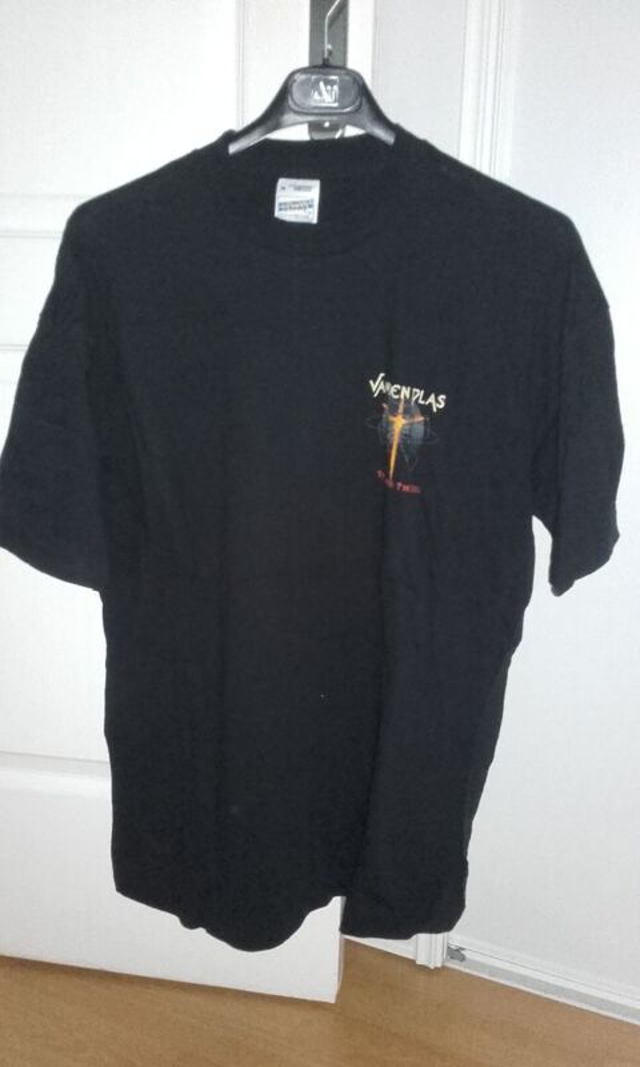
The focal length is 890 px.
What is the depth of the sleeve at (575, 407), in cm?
80.3
